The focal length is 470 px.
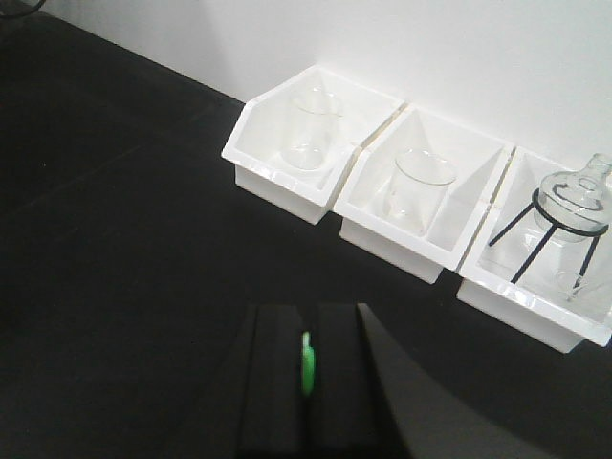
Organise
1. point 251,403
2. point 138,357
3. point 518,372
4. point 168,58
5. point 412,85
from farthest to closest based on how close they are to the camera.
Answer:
point 168,58 → point 412,85 → point 518,372 → point 138,357 → point 251,403

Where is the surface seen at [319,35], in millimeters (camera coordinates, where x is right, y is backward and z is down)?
(21, -712, -267)

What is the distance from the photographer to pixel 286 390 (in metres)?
0.087

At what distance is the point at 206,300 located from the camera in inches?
19.40

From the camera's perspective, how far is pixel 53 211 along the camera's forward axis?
1.798 ft

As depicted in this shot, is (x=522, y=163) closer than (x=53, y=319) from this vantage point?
No

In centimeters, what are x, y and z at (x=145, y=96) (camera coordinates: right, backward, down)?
(-26.6, -79.1, -19.6)

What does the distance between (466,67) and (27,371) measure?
60.4cm

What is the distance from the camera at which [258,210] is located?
0.618 meters

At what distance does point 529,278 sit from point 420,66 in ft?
1.044

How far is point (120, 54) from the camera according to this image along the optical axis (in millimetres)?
886

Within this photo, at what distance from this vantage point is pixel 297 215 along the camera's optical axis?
2.039 ft

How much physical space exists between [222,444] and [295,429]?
1.2 centimetres

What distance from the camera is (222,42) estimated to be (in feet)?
2.628

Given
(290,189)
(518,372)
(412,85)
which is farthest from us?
(412,85)

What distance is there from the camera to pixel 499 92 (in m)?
0.630

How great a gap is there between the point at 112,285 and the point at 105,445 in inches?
6.39

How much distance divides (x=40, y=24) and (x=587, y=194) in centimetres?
97.5

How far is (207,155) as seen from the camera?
69.2 cm

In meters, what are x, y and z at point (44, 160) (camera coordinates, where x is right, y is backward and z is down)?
(-0.337, -0.615, -0.069)

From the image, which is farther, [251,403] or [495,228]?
[495,228]

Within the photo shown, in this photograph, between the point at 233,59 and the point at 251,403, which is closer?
the point at 251,403

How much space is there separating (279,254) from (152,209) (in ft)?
0.549
